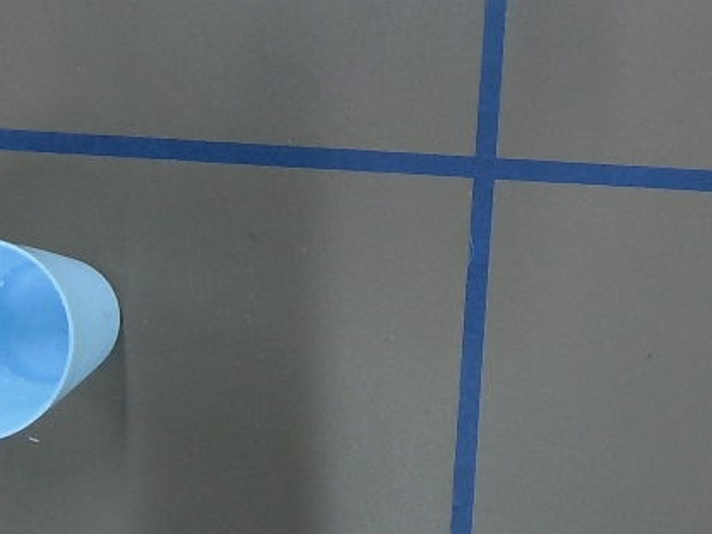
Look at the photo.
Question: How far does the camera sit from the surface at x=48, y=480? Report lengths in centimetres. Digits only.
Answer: 38.9

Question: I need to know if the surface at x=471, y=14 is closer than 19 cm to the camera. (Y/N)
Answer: N

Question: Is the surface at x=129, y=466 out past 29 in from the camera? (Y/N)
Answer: N

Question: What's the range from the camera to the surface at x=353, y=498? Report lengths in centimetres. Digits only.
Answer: 38.2

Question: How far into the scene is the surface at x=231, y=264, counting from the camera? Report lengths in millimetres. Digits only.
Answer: 378

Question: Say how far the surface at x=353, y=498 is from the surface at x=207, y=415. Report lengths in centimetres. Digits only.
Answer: 8.0

